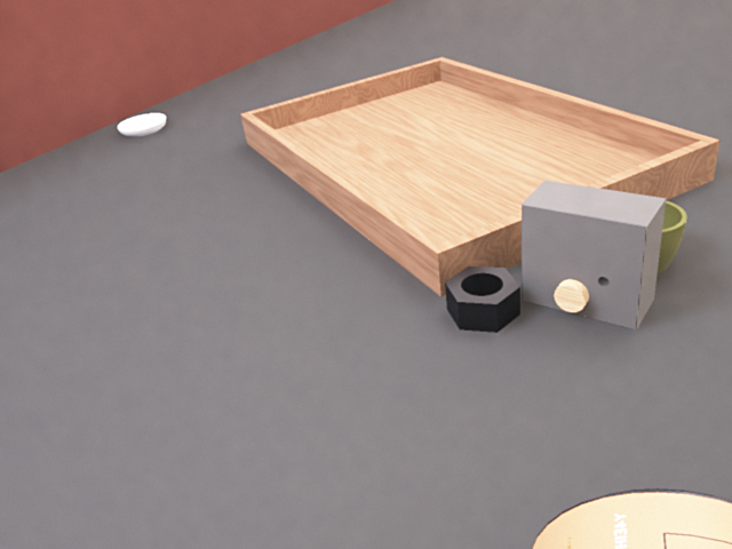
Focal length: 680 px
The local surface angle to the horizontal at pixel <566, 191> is 0 degrees.
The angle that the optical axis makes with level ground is 32 degrees.
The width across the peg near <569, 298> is 2 cm.
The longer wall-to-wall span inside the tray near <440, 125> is 35 cm.
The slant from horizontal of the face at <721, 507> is 13 degrees.
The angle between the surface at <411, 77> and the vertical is 0 degrees.
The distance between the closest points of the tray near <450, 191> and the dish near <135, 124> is 13 cm.
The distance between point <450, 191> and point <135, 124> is 45 cm.
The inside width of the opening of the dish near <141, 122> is 5 cm.
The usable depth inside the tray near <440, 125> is 2 cm.
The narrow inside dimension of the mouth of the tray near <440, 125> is 23 cm.
